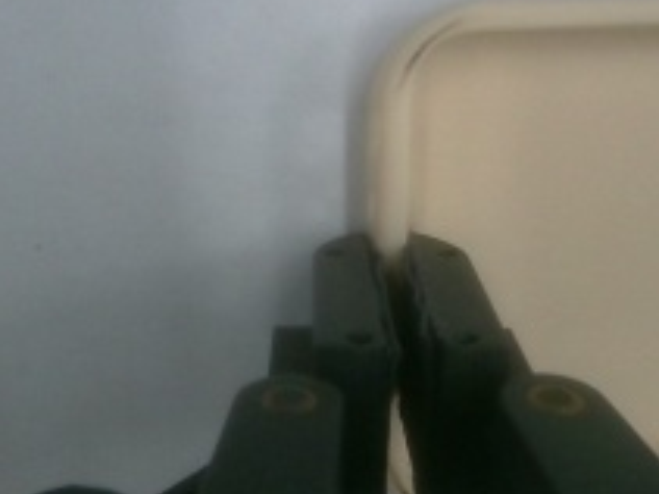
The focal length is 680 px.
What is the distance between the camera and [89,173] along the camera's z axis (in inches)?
4.06

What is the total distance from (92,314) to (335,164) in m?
0.046

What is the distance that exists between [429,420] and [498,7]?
0.066 meters

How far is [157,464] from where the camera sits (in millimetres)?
115

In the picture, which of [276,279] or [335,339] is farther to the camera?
[276,279]

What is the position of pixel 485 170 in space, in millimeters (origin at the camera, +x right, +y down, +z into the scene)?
(25, -12, 111)

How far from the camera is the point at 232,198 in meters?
0.107

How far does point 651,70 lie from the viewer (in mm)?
112

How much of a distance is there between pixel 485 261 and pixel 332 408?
58mm

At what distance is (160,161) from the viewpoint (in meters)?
0.104

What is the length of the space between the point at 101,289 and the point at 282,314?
2.9 cm

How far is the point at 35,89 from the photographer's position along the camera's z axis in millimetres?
99

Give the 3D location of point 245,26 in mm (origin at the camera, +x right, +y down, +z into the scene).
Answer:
(-13, -33, 101)

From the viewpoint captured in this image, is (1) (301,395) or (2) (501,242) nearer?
(1) (301,395)

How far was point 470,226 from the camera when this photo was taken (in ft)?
0.370

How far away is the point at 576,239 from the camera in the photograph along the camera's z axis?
0.116 meters

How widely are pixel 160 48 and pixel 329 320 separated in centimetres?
5.2

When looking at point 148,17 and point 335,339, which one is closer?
point 335,339

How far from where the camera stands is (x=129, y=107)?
0.334 feet

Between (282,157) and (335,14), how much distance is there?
2.3 centimetres

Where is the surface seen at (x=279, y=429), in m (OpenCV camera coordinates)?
(-0.005, 0.017, 0.062)
